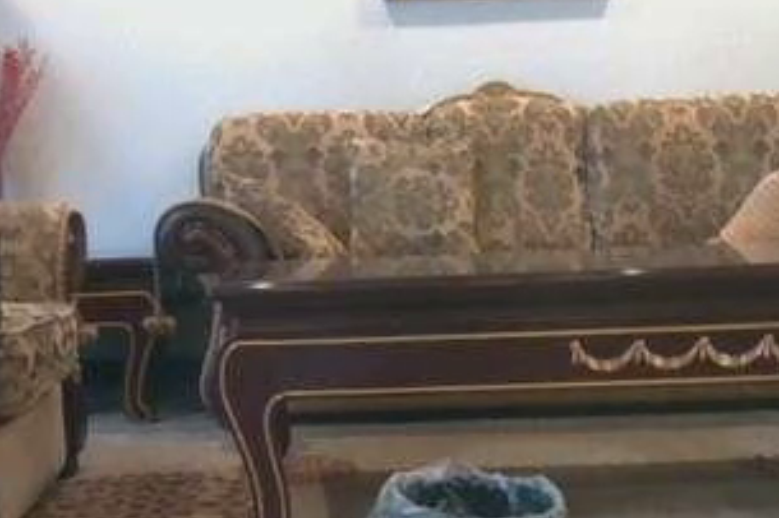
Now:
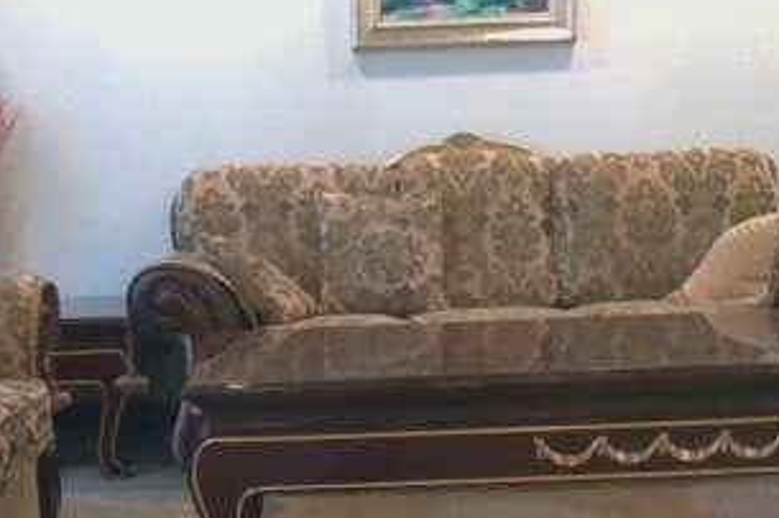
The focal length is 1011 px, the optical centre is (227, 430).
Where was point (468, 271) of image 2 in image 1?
[500, 219]
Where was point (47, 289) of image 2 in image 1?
[73, 218]
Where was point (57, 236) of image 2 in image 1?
[84, 187]
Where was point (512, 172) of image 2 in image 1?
[545, 118]
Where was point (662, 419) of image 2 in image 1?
[703, 323]
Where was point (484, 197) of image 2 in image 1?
[516, 144]
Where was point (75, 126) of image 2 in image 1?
[103, 77]
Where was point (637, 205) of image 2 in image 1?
[673, 151]
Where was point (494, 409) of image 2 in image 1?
[528, 311]
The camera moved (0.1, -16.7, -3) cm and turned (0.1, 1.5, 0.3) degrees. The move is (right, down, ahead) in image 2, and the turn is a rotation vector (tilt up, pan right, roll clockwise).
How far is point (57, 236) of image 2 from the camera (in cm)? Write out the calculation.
Match in image 1: (84, 187)
Lens distortion: small
Without the rotation = (84, 187) rotated by (-0.1, -1.5, -0.3) degrees = (56, 189)
Shift in y = 189 - 236 = -47 px
Pixels from centre = 189 - 430 = -241 px
Depth = (focal length · move down - pixels from centre · move ahead) / shift = (1011 · (-16.7) - (-241) · (-3)) / (-47) = (-16883.7 - 723) / (-47) = -17606.7 / (-47) = 374.6 cm
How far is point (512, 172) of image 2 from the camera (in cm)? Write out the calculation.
Match in image 1: (545, 118)
Lens distortion: small
Without the rotation = (545, 118) rotated by (-0.1, -1.5, -0.3) degrees = (514, 121)
Shift in y = 121 - 172 = -51 px
Pixels from centre = 121 - 430 = -309 px
Depth = (focal length · move down - pixels from centre · move ahead) / shift = (1011 · (-16.7) - (-309) · (-3)) / (-51) = (-16883.7 - 927) / (-51) = -17810.7 / (-51) = 349.2 cm
